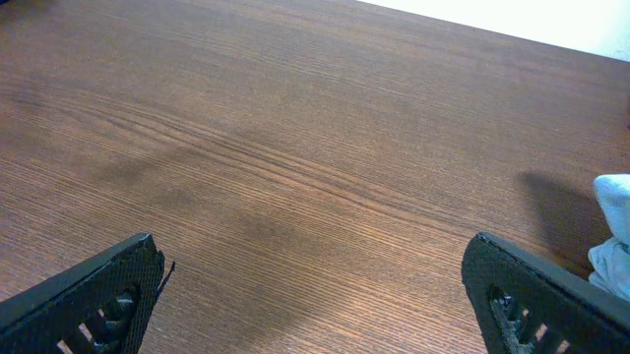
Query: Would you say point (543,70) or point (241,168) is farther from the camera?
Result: point (543,70)
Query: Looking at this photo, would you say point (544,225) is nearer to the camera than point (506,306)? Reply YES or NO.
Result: NO
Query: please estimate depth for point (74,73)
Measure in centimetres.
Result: 36.1
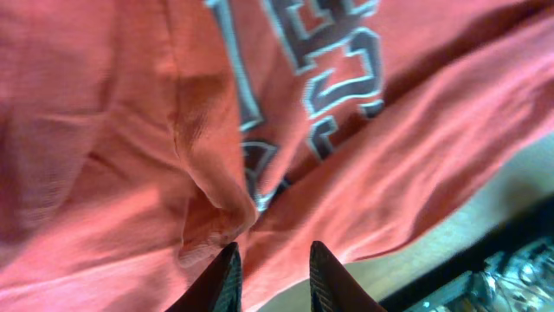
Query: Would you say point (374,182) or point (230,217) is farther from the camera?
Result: point (374,182)
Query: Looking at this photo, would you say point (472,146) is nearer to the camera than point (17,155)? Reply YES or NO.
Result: NO
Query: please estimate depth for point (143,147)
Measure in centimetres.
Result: 11.3
